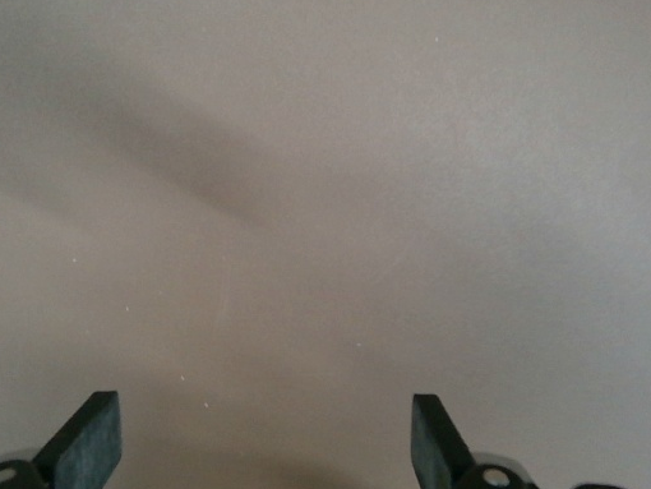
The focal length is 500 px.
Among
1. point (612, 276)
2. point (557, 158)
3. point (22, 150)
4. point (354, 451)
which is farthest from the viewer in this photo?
point (354, 451)

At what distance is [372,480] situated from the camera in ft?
1.188

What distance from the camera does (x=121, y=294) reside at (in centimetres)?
29.3

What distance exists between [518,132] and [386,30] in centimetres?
9.2

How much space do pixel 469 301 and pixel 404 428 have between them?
0.103 m

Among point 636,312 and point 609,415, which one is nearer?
point 636,312

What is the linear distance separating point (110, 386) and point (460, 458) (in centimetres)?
26.5

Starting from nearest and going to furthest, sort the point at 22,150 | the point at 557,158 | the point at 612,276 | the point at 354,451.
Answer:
the point at 22,150
the point at 557,158
the point at 612,276
the point at 354,451

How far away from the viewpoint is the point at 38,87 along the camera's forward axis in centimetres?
24.7

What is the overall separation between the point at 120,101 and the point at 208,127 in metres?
0.048

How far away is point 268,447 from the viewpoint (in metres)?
0.344

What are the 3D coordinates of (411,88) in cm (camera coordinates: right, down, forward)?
(4.5, -8.2, 26.2)

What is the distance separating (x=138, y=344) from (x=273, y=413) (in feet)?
0.330

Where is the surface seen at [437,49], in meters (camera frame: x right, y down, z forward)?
(0.057, -0.101, 0.256)

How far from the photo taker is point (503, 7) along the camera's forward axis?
251 mm

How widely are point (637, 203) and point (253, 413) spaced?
27.0 cm

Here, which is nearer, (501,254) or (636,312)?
(501,254)

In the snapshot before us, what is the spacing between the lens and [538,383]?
34.0cm

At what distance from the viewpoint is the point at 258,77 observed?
0.254m

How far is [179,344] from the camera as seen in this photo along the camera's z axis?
308 millimetres

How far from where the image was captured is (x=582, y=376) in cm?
34.0

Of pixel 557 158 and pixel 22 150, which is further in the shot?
pixel 557 158

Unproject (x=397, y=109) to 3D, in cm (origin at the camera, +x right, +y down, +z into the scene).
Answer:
(3.8, -7.2, 26.6)
